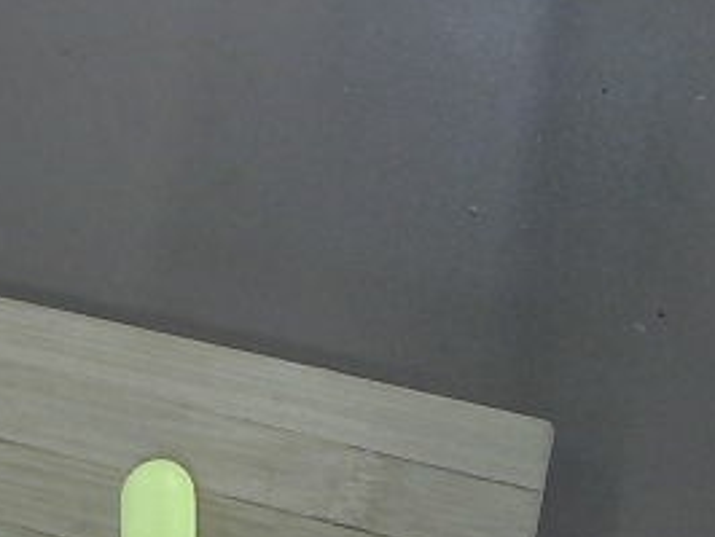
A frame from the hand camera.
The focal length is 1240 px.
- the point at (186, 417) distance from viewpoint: 37.7 centimetres
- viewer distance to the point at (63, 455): 37.7 centimetres
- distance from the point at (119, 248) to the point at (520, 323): 13.1 centimetres
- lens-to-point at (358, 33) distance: 41.7 centimetres
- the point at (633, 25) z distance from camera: 41.1 centimetres
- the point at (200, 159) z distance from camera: 41.1 centimetres
